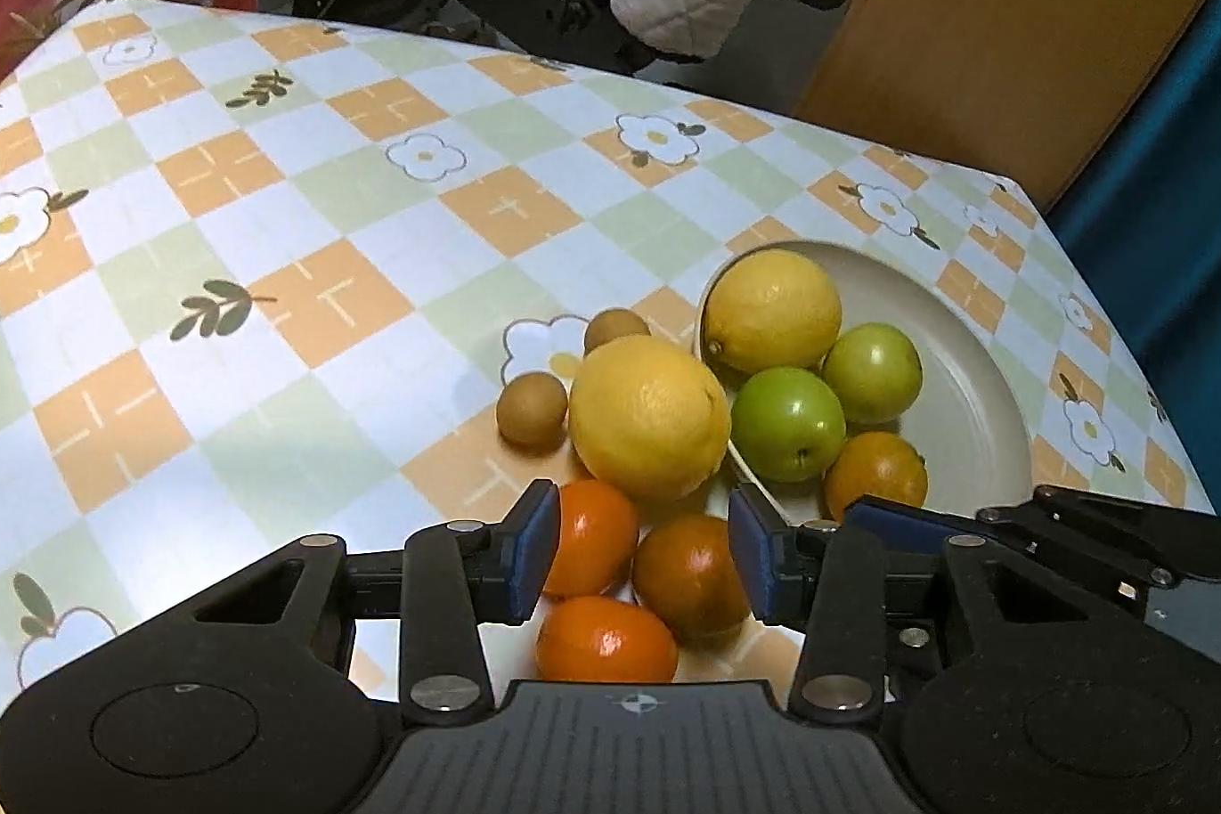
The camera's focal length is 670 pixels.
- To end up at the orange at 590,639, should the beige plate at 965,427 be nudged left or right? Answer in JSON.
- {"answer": "left"}
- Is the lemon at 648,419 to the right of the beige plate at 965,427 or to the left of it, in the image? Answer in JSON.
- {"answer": "left"}
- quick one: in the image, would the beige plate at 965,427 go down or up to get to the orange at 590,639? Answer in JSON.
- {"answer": "down"}
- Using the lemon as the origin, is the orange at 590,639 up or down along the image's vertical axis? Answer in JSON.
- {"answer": "down"}
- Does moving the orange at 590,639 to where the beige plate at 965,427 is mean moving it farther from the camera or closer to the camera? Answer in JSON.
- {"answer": "farther"}
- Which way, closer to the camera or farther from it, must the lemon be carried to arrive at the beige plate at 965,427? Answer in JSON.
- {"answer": "farther"}
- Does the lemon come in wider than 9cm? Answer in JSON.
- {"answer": false}
